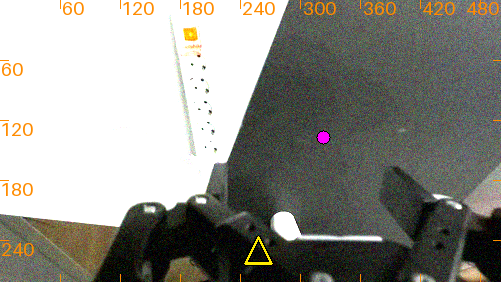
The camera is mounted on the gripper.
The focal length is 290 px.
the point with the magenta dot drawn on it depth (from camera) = 61.7 centimeters
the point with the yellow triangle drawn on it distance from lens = 8.2 centimeters
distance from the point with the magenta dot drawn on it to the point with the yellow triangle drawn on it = 55.8 centimeters
